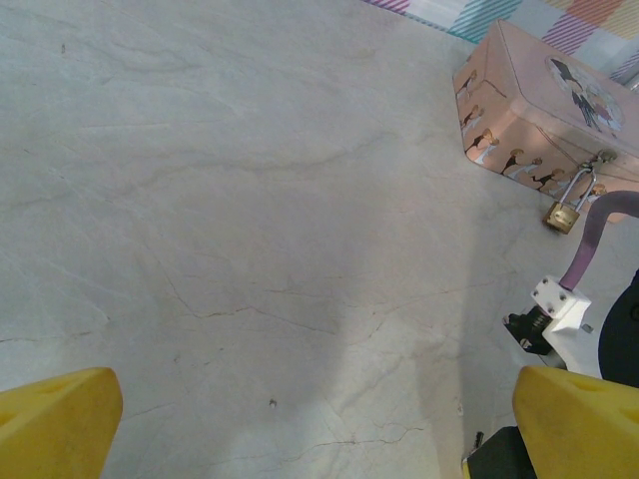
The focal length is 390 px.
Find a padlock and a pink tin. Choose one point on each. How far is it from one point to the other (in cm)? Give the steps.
Padlock: pixel (560, 217), depth ≈ 42.2 cm
Pink tin: pixel (537, 112), depth ≈ 38.1 cm
Gap across the image ≈ 11.1 cm
Depth gap = 42.2 − 38.1 = 4.1 cm
Straight-line distance = √(gap across the image² + depth gap²) = √(11.1² + 4.1²) = 11.8 cm
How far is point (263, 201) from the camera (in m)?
0.302
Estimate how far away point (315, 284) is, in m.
0.281
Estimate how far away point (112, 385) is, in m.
0.091
